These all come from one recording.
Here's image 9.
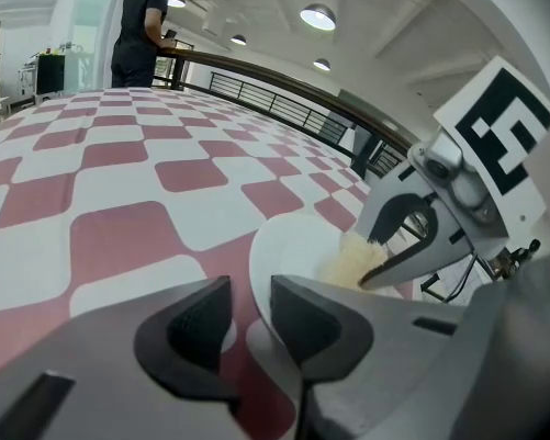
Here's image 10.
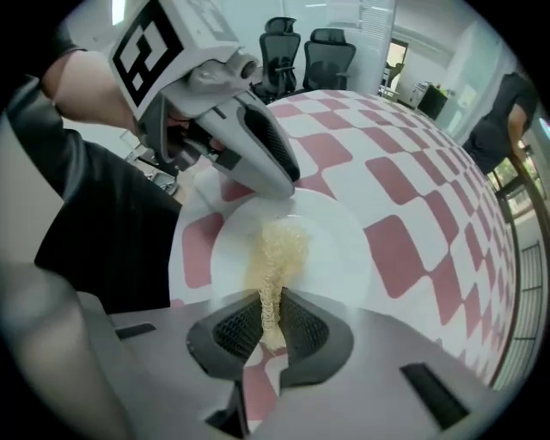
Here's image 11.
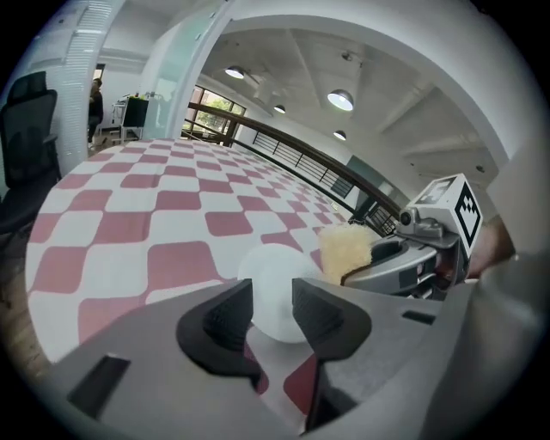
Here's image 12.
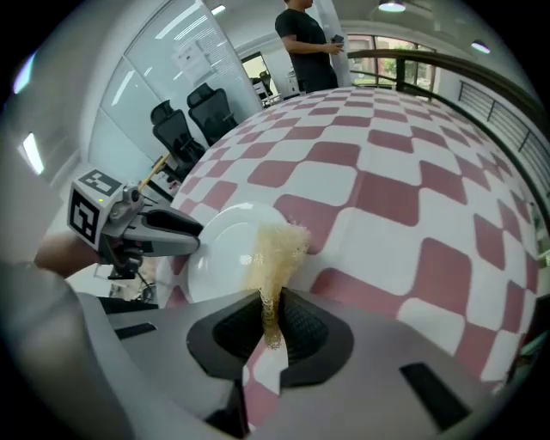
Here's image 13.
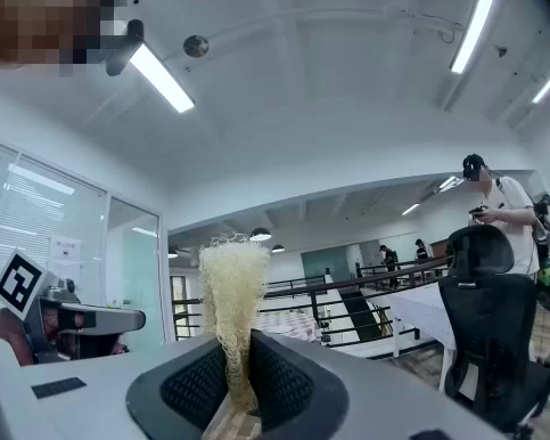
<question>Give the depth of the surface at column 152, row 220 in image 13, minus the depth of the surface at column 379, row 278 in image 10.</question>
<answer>2.075 meters.</answer>
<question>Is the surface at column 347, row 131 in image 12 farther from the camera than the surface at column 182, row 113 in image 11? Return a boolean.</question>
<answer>False</answer>
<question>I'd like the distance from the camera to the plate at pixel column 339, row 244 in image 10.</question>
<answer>0.116 meters.</answer>
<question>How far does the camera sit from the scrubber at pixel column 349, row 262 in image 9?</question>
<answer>0.125 meters.</answer>
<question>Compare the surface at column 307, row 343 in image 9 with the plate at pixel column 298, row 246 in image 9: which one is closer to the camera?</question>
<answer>The surface at column 307, row 343 in image 9.</answer>
